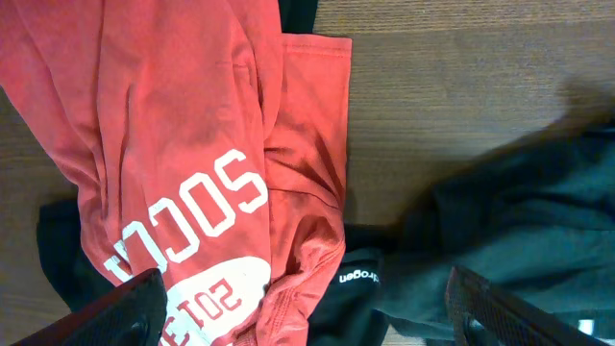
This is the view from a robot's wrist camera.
In the photo, does the red cloth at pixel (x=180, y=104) appear to the left of the hand? Return a boolean. true
From the tips of the fingers, how far forward along the approach axis is the red cloth in inches? Tell me briefly. 6.4 inches.
